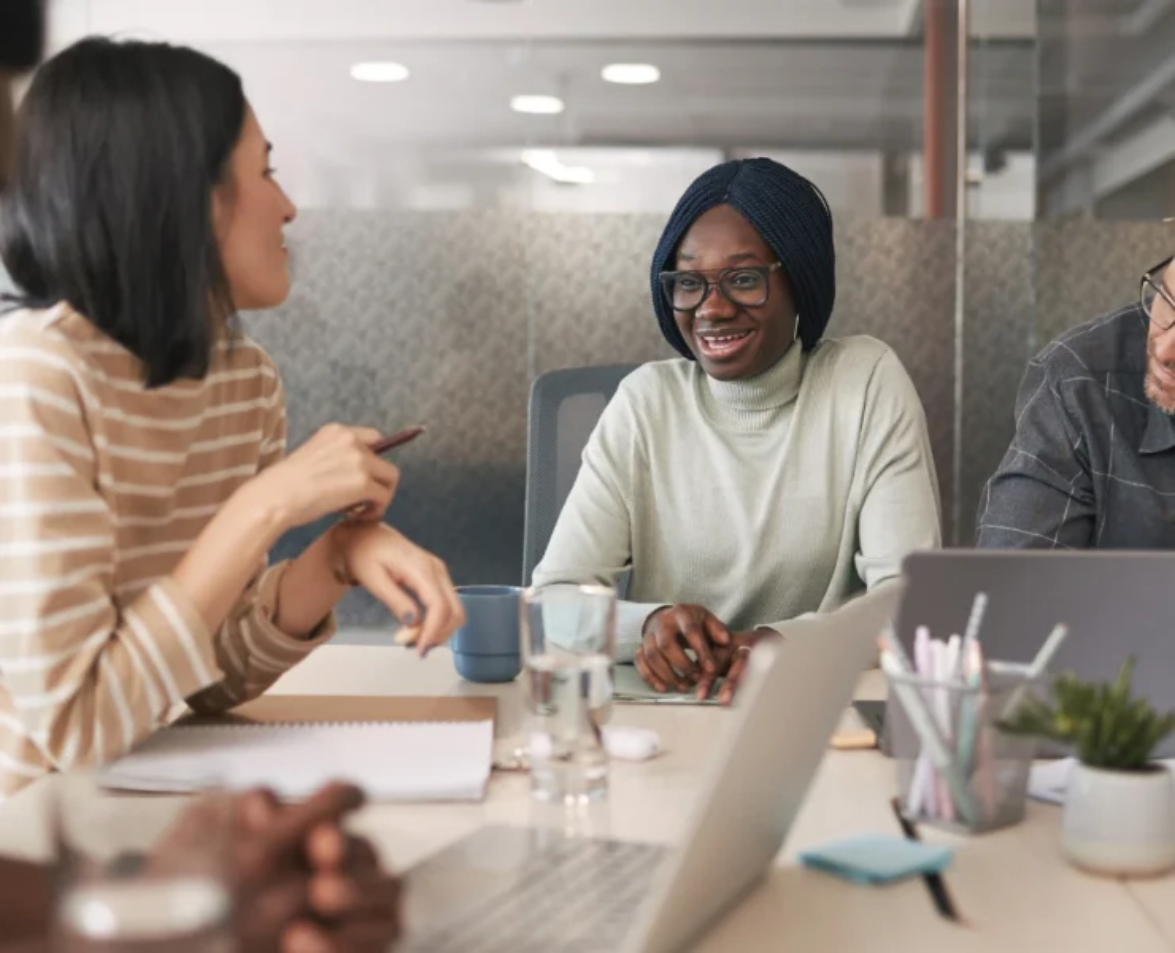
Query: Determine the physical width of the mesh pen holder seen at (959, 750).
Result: 9.1 cm
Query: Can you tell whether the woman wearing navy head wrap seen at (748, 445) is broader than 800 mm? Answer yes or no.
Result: no
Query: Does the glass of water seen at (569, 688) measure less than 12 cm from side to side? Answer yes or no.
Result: yes
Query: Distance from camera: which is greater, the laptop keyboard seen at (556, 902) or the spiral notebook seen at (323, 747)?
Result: the spiral notebook
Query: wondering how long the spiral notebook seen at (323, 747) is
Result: 27.9 cm
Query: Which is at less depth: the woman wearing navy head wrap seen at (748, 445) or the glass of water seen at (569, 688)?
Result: the glass of water
